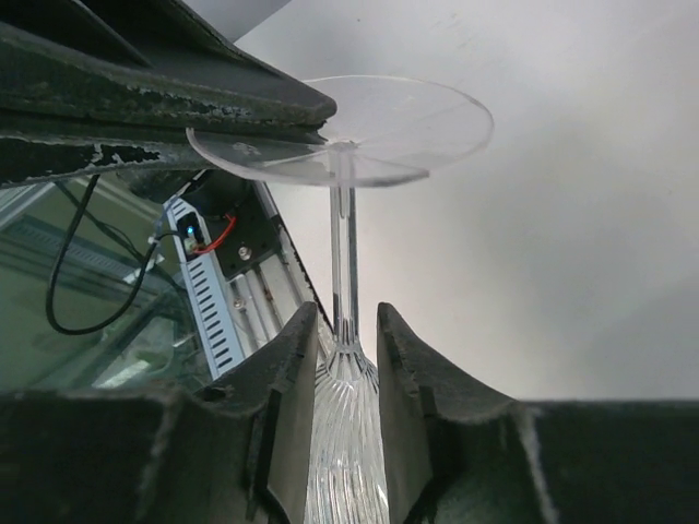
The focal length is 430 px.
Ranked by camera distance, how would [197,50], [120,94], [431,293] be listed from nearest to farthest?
1. [120,94]
2. [197,50]
3. [431,293]

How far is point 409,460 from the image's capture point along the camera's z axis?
2.70 inches

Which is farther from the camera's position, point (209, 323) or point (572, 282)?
point (209, 323)

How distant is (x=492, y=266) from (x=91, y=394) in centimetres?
35.6

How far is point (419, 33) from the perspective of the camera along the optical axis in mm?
483

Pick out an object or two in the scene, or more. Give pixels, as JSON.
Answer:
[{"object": "stem", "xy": [344, 251]}, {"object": "clear ribbed wine glass", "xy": [347, 426]}]

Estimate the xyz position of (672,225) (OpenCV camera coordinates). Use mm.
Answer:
(246, -28, 325)

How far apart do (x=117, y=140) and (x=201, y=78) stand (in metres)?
0.019

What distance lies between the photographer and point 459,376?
8.6 centimetres

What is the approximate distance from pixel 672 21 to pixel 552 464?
1.647 ft

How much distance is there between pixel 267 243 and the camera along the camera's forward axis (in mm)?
449

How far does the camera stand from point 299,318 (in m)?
0.125

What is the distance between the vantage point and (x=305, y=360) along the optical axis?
10.3cm

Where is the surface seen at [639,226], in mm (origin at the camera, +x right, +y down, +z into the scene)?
(226, -28, 333)

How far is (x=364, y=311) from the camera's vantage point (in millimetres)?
391

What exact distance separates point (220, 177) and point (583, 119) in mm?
351

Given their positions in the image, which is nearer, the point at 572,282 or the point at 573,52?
the point at 572,282

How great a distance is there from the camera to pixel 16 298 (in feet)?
2.741
